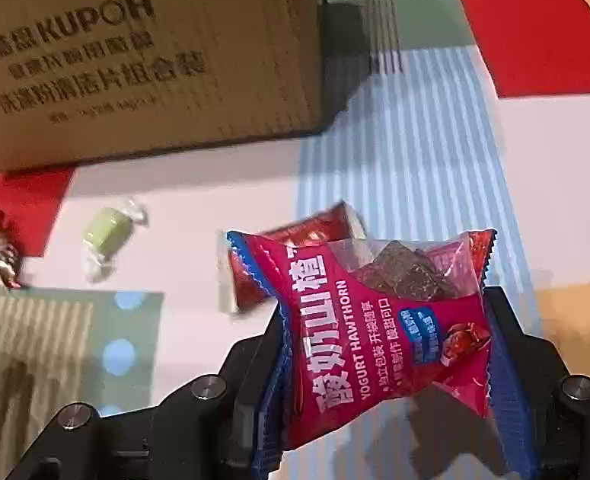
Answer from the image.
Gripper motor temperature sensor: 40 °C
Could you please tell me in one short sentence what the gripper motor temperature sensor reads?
The gripper motor temperature sensor reads 40 °C.
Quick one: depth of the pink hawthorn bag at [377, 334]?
9.7 centimetres
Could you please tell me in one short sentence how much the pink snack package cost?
I'm afraid I can't tell its price from the photo.
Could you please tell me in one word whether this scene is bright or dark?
Bright
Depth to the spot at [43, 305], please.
22.1 centimetres
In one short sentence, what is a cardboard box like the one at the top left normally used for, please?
It is normally used for packing, storing or shipping goods.
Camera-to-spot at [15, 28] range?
18.4 centimetres
